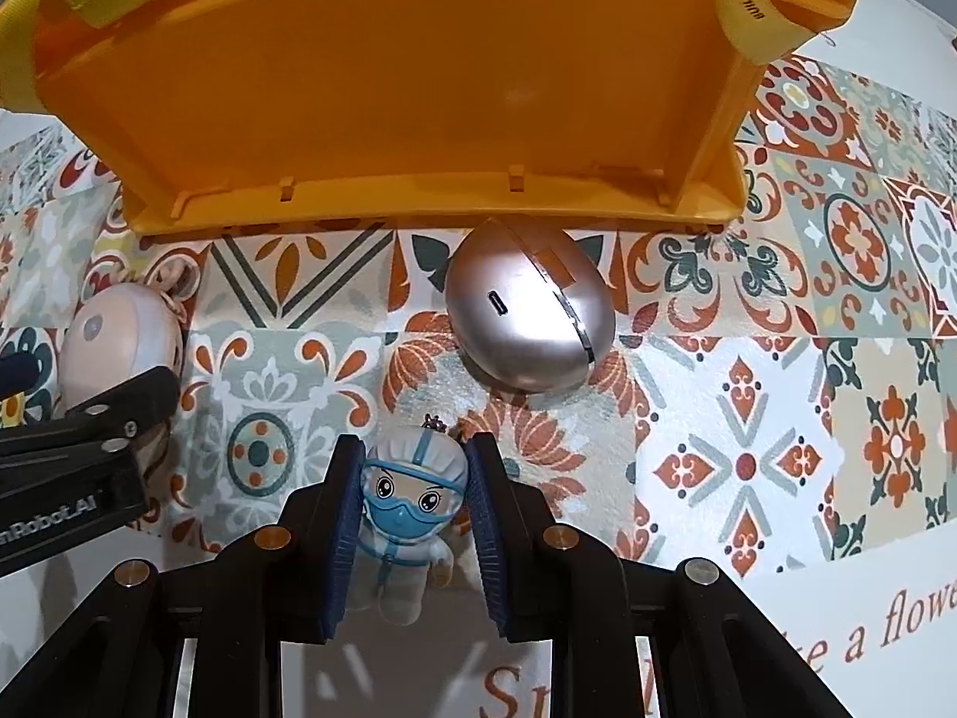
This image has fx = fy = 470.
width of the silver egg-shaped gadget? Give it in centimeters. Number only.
6.0

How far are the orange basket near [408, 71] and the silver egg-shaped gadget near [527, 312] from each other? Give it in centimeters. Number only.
8.2

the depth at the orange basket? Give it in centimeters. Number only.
12.6

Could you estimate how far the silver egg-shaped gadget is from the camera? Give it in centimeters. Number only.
14.1

